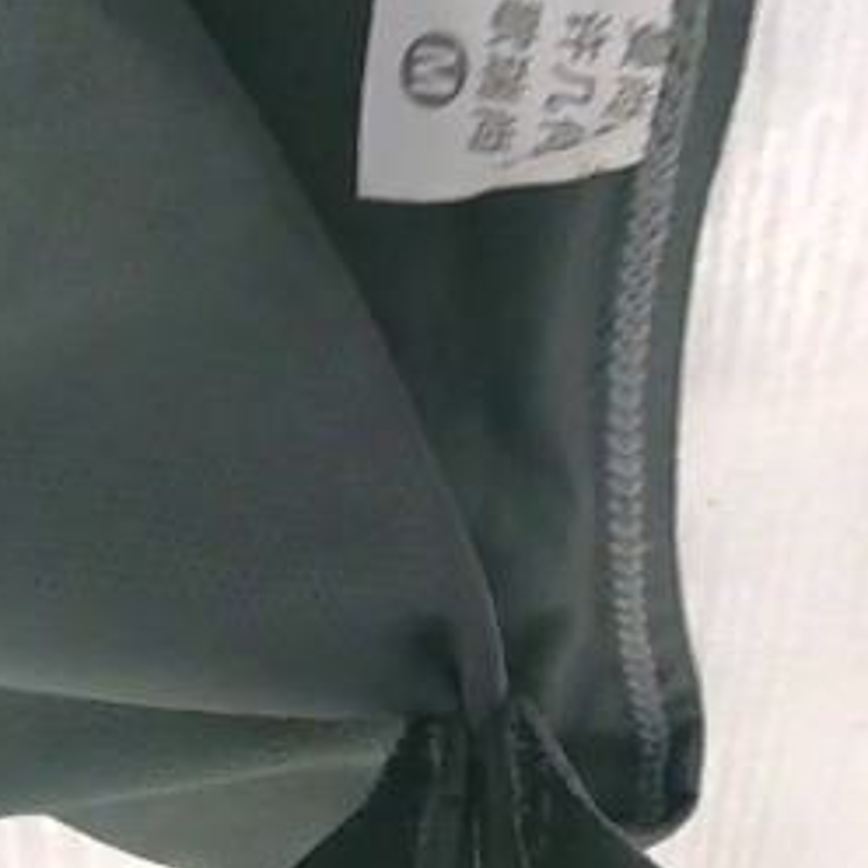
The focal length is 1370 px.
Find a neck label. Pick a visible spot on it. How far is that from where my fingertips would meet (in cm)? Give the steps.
Where the fingertips would meet: pixel (474, 723), depth ≈ 14.9 cm
Neck label: pixel (519, 64), depth ≈ 12.9 cm
Ahead = object depth − fingertip depth = 12.9 − 14.9 = -2.0 cm
Right of the fingertips ≈ 0.4 cm
Down from the fingertips ≈ -6.5 cm
Distance = √(ahead² + right² + down²) = √((-2.0)² + 0.4² + (-6.5)²) = 6.8 cm
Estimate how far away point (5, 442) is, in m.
0.155
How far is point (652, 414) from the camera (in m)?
0.161
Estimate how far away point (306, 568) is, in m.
0.160
